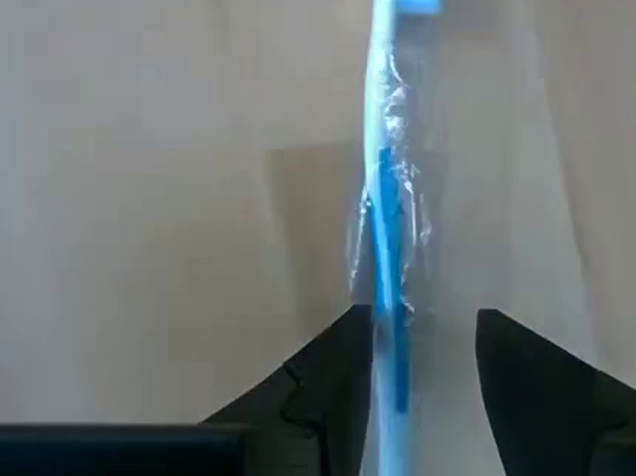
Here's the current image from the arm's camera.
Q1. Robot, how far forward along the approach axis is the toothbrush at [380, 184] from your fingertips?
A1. In the pointing direction, the distance still to close between the jaws and the toothbrush at [380, 184] is 2.3 centimetres.

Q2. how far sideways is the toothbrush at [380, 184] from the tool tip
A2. The sideways correction needed to align the end effector with the toothbrush at [380, 184] is 1.0 centimetres left.

